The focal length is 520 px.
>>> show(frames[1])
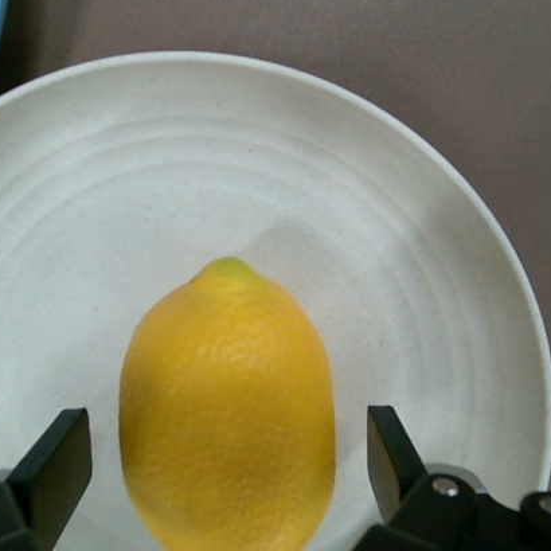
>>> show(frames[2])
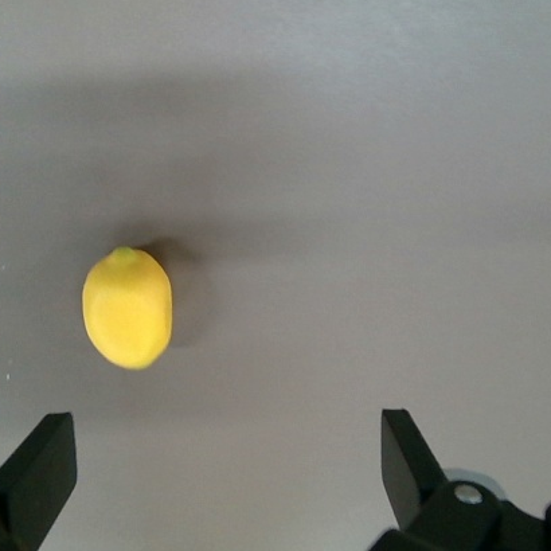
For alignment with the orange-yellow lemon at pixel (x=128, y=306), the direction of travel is left.
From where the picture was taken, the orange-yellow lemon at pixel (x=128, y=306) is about thirty-five centimetres away.
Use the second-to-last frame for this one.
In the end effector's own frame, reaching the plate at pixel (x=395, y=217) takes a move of five centimetres to the right, six centimetres up and zero centimetres forward.
